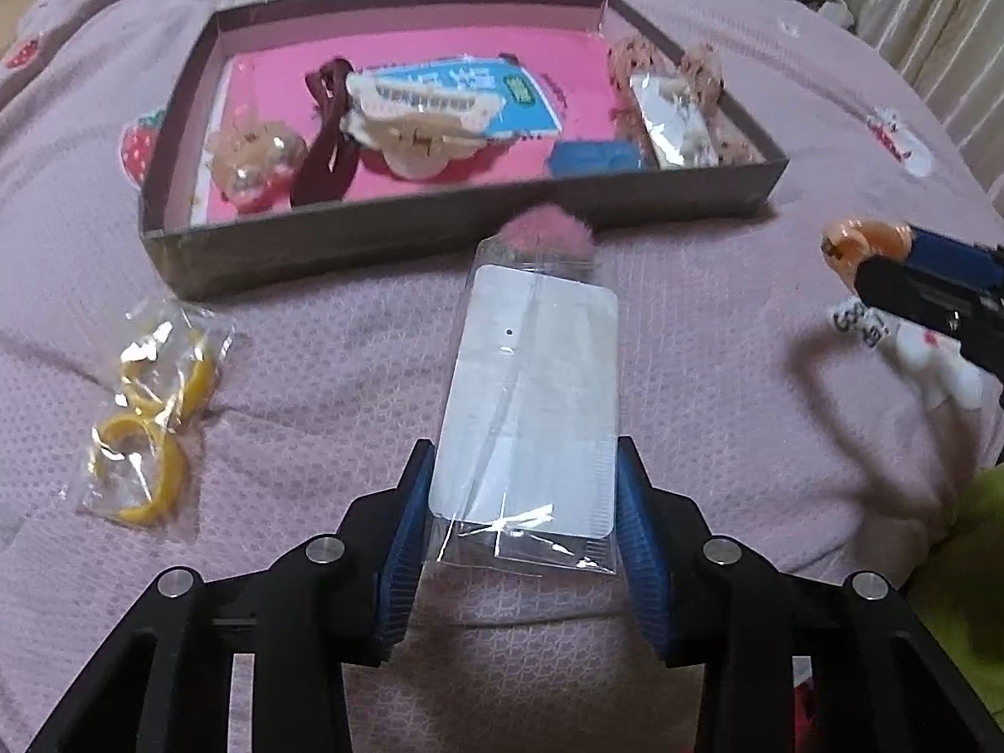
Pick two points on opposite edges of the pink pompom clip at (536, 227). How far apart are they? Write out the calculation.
Real size ≈ 3.3 cm
Edge pixels: (506, 224), (590, 234)
Size in pixels = √((590 − 506)² + (234 − 224)²) = 85 px
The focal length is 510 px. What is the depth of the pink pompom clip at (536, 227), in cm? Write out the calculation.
Depth = focal length × real size / size in pixels = 510 × 3.3 / 85 = 19.8 cm
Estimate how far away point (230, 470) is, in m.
0.147
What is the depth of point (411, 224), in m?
0.186
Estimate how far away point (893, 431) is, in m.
0.204
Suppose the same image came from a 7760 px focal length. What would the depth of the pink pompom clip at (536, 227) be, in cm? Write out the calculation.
Depth = focal length × real size / size in pixels = 7760 × 3.3 / 85 = 301.3 cm
